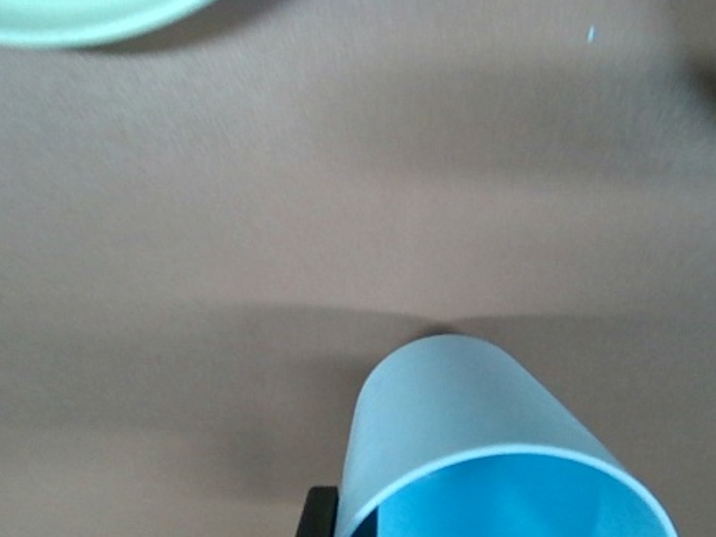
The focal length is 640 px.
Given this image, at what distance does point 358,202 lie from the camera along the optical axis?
0.20 metres

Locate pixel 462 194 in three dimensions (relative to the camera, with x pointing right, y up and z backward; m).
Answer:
(0.033, 0.023, -0.200)

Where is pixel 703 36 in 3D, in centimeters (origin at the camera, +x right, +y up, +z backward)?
(10.0, 6.7, -18.3)

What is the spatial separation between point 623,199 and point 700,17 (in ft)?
0.18

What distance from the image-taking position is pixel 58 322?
0.22 meters

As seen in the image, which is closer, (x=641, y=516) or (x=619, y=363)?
(x=641, y=516)

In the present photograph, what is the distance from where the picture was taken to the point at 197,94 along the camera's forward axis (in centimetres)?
19.6

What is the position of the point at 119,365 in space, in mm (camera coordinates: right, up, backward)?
(-83, -34, -223)

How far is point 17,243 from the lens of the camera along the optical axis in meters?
0.21

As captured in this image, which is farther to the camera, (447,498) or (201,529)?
(201,529)

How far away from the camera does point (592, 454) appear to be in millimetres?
124

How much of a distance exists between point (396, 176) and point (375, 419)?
2.98 inches

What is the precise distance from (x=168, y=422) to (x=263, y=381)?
0.129ft

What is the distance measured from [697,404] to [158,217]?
0.19 m

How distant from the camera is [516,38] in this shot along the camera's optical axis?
186mm

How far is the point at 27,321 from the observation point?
220 mm

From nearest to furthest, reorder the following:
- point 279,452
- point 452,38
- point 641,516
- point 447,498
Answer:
point 641,516 → point 452,38 → point 447,498 → point 279,452

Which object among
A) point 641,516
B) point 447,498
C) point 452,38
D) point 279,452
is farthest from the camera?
point 279,452

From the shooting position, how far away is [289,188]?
0.664 ft

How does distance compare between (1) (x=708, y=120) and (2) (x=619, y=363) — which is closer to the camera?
(1) (x=708, y=120)

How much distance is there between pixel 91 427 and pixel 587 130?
0.647 feet

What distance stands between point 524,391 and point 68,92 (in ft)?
0.53

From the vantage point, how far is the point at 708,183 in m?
0.19
